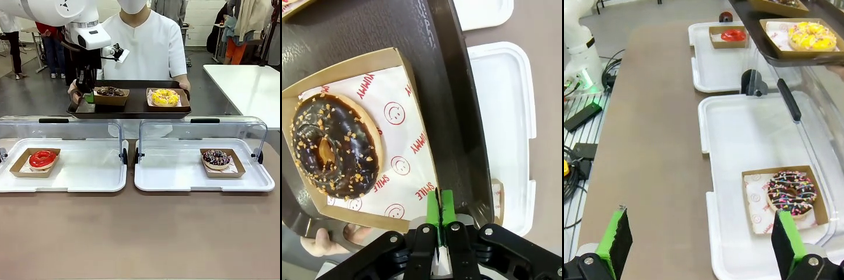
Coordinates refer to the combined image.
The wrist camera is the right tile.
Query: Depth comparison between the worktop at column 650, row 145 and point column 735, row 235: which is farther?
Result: From the camera's viewpoint, the farther of the worktop at column 650, row 145 and point column 735, row 235 is the worktop at column 650, row 145.
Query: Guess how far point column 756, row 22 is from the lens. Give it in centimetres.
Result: From where the picture was taken, point column 756, row 22 is about 51.6cm away.
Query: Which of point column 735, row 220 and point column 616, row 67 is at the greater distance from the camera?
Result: Out of point column 735, row 220 and point column 616, row 67, the one further from the camera is point column 616, row 67.
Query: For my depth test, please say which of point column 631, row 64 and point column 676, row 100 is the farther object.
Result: Of point column 631, row 64 and point column 676, row 100, the one farther from the camera is point column 631, row 64.
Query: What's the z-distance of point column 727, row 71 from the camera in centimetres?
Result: The distance from the camera to point column 727, row 71 is 78.0cm.
